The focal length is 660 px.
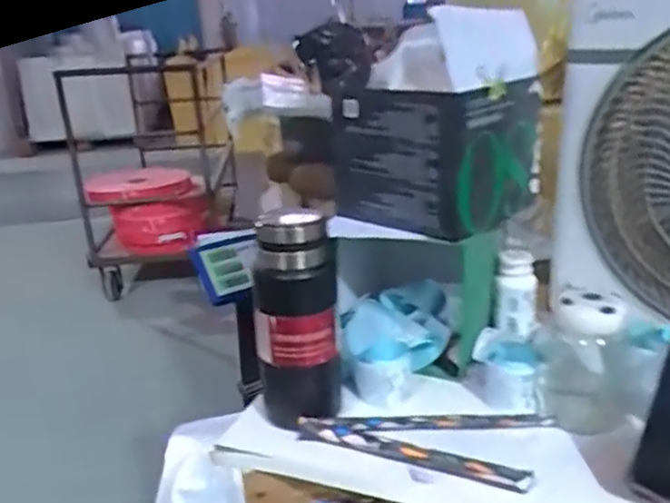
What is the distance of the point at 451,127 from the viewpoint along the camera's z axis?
2.118 ft

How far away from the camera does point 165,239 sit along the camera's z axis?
2367mm

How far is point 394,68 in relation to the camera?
68.4 cm

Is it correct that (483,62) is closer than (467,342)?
Yes

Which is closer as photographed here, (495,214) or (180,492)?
(495,214)

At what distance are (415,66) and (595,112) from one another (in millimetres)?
198

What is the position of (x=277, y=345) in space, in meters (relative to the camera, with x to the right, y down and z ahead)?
(-0.054, 0.089, 0.626)

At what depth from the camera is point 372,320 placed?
2.464 ft

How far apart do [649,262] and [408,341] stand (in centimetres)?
28.0

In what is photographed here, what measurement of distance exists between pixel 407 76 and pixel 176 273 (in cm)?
191.8

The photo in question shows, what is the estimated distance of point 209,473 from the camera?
1.048m

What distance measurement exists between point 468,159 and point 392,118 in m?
0.102

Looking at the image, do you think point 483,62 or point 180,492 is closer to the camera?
point 483,62

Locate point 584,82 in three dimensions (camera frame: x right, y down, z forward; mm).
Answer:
(271, -184, 722)

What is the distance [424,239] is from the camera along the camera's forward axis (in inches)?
27.13

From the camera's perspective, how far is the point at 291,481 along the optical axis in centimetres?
64.0

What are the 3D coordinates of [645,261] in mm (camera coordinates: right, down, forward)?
(344, 12, 734)

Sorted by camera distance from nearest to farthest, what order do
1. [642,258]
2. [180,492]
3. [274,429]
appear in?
[274,429], [642,258], [180,492]

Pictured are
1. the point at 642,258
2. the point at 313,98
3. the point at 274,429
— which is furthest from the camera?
the point at 313,98

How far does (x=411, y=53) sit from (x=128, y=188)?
1.760 m

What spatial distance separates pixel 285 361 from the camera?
636mm

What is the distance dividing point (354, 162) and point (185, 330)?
5.263 ft

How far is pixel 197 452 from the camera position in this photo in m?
1.112
